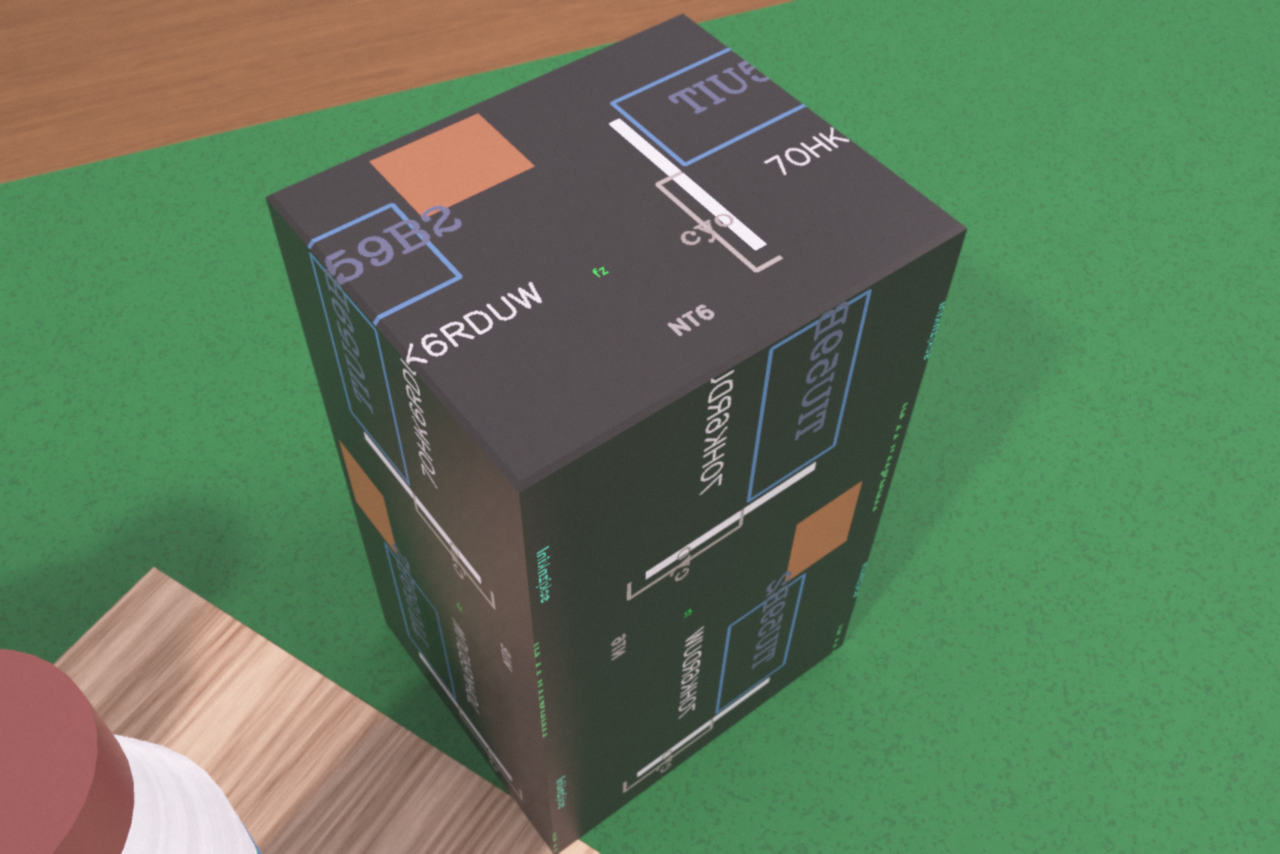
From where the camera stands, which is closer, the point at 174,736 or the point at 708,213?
the point at 708,213

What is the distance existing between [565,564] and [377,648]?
120mm

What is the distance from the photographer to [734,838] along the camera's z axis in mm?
251

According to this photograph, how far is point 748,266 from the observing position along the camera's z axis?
17.3 centimetres

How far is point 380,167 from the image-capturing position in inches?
7.24

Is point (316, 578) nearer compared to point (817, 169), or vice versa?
point (817, 169)

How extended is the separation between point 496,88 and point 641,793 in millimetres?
235

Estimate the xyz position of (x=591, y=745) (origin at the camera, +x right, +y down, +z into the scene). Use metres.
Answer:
(-0.008, 0.055, 0.219)

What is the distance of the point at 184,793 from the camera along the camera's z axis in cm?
15.6

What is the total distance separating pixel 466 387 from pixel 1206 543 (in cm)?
21.0

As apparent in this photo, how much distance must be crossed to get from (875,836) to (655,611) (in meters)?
0.087

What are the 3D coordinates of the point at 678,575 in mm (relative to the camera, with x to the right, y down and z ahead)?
(6, 23, 195)

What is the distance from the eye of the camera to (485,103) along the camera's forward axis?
0.635 feet

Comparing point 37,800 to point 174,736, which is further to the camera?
point 174,736

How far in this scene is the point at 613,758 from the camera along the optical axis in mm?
231

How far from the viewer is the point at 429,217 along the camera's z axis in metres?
0.178

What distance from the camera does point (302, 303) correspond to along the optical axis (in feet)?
0.636
